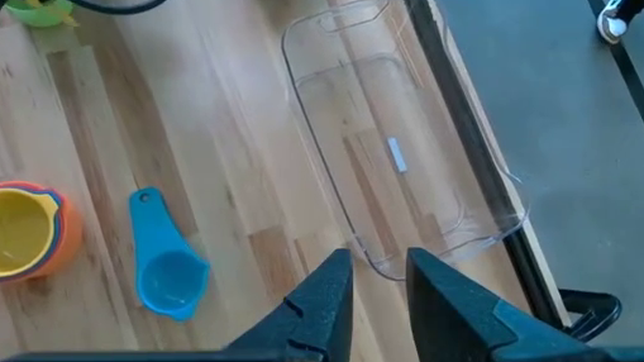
- The basket seen at column 402, row 143 is on the left or the right of the end effector?
- Right
- remaining fingertip advance to the basket seen at column 402, row 143 (centimetres)?
- Approx. 38.1 cm
